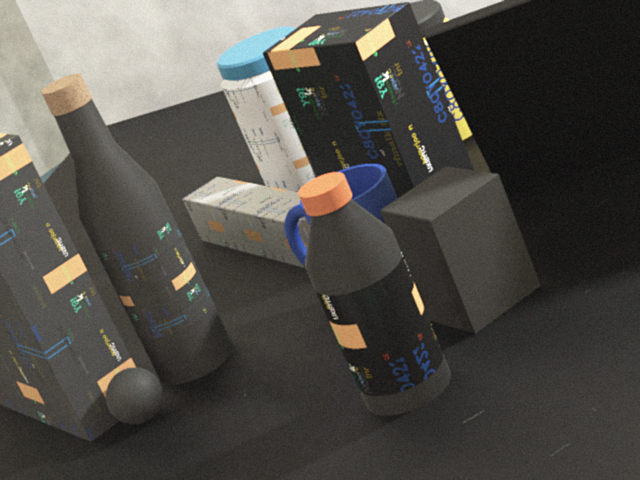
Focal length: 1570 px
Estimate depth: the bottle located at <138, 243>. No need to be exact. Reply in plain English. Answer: Judging by eye, the bottle located at <138, 243> is 1092 mm from the camera.
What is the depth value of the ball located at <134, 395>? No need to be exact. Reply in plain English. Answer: Seen from the camera, the ball located at <134, 395> lies at a depth of 1081 mm.
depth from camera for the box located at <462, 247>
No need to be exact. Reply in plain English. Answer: The box located at <462, 247> lies at roughly 1015 mm from the camera.
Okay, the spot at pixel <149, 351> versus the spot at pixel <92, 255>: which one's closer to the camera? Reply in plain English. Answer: Between the spot at pixel <149, 351> and the spot at pixel <92, 255>, the lens is nearest to the spot at pixel <149, 351>.
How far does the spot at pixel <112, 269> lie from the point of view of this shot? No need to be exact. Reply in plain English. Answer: The z-distance from the camera to the spot at pixel <112, 269> is 1106 mm.
